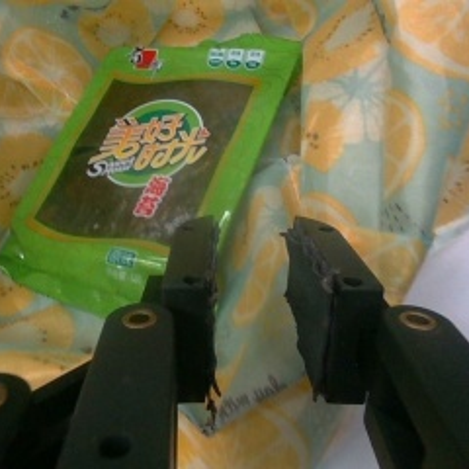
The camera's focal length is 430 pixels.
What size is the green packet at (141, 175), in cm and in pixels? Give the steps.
Real span ≈ 13.7 cm
Opposite edges: (85, 309), (195, 48)
Apparent span = √((195 - 85)² + (309 - 48)²) = 283 px
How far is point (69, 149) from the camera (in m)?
0.208
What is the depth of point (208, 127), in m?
0.189
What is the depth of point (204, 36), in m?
0.256
